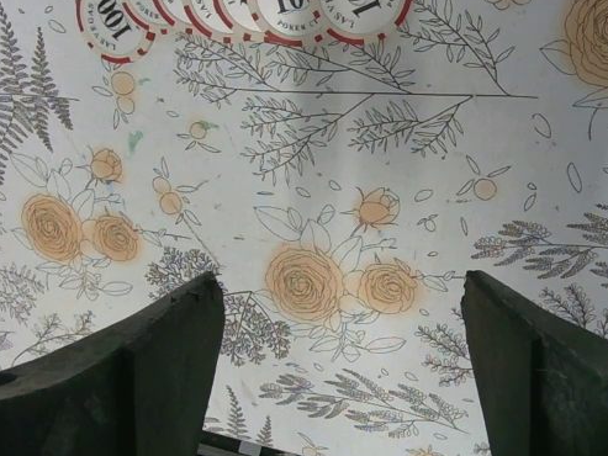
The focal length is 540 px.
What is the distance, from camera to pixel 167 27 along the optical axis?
234mm

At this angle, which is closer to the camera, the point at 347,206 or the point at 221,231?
the point at 347,206

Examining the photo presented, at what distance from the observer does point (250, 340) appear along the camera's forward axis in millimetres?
285

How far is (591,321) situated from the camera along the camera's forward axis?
22.1 centimetres

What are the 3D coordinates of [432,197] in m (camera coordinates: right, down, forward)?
(0.055, -0.013, 0.226)

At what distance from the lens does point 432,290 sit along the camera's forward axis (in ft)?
0.79

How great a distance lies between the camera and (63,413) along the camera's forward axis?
0.224 ft

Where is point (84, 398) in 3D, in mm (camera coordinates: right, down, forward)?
(-29, 23, 73)

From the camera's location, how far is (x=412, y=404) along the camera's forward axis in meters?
0.27

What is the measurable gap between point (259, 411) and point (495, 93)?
8.20 inches

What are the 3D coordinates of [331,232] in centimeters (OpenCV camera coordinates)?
(1.3, 0.2, 24.8)

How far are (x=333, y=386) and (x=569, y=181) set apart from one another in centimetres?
15.4

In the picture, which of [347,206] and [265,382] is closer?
[347,206]

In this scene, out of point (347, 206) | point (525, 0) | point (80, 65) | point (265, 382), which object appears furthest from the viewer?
point (265, 382)

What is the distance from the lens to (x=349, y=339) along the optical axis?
0.27 m

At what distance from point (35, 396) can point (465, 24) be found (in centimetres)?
18.8

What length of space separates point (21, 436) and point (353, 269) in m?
0.20

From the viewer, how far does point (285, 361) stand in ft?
0.93

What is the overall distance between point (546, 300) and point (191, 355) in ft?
0.54

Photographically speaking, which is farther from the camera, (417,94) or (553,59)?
(417,94)

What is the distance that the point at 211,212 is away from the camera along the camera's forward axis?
0.27 metres

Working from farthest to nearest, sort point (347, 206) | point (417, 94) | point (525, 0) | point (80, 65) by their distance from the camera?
point (80, 65) → point (347, 206) → point (417, 94) → point (525, 0)

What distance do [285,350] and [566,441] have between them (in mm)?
211
